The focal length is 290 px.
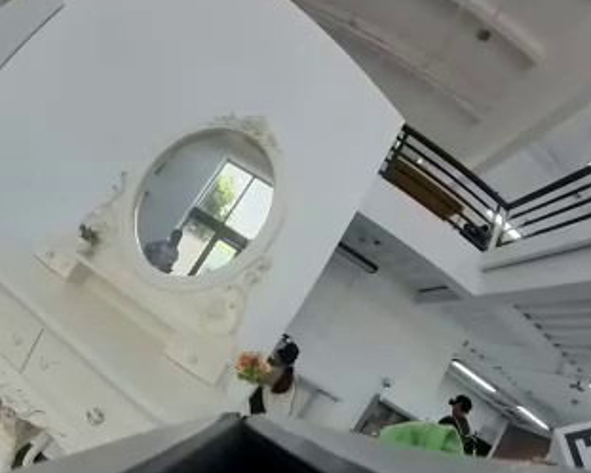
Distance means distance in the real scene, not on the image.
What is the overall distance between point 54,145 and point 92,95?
27.4 cm

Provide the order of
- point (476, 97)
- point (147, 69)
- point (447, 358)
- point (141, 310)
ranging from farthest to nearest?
point (476, 97)
point (447, 358)
point (147, 69)
point (141, 310)

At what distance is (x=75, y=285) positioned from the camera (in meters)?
0.699

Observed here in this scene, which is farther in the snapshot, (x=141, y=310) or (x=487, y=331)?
(x=487, y=331)

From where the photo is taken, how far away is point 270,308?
2.978 feet

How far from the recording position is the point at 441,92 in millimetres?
5055

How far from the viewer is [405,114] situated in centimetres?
499.5

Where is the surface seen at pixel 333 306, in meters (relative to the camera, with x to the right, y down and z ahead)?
(0.504, 0.894, 3.639)

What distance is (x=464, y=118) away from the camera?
5.065 metres

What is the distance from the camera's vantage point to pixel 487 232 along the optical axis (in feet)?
10.948

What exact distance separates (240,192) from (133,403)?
770mm

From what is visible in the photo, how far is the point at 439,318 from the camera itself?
4.027 meters

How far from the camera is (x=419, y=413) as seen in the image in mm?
3608

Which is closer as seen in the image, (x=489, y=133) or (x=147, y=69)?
(x=147, y=69)

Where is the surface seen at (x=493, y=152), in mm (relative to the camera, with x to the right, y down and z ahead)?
(3305, -1447, 4474)

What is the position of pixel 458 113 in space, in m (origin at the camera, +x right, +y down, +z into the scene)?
(3.067, -2.330, 5.063)

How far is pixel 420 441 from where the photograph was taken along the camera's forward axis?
231 mm

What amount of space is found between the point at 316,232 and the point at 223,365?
0.541 metres

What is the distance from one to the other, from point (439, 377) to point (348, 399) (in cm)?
152.6

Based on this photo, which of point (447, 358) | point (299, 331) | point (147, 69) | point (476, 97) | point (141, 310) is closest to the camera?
point (141, 310)

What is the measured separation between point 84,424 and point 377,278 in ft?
12.637

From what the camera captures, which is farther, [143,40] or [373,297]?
[373,297]

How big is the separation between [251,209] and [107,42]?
1145 millimetres
